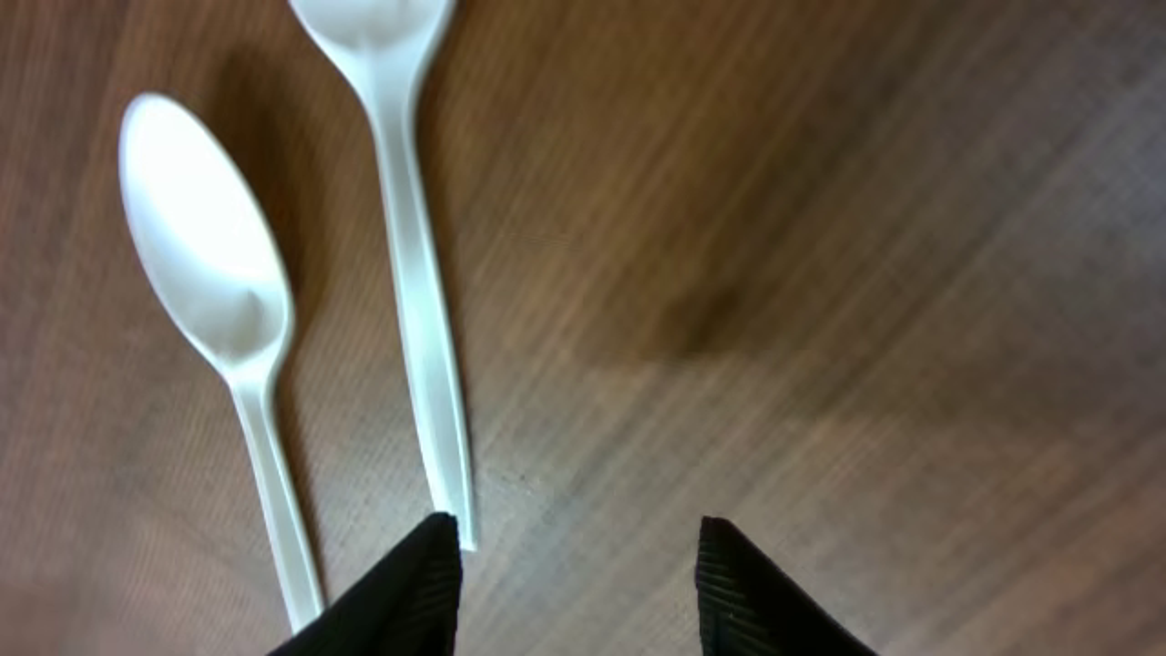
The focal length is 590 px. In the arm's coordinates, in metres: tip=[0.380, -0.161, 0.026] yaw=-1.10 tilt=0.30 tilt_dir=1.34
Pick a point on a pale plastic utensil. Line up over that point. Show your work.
Pale plastic utensil: pixel (204, 243)
Going straight down, the gripper lands at: (616, 446)
Gap right in the picture ≈ -0.096 m
Gap up in the picture ≈ 0.043 m
Picture right, in the arm's axes = (cos(yaw), sin(yaw)) = (cos(-1.10), sin(-1.10)) = (0.454, -0.891)
Picture up, in the arm's axes = (-sin(yaw), cos(yaw)) = (0.891, 0.454)
Move = gap right · picture right + gap up · picture up = -0.096 · (0.454, -0.891) + 0.043 · (0.891, 0.454) = (-0.005, 0.105) m
New position = tip + move = (0.380, -0.161) + (-0.005, 0.105) = (0.375, -0.056) m
Distance to move = √((-0.005)² + 0.105²) = 0.105 m
Lined up already (within 0.02 m)? 0.105 ≥ 0.02, so no
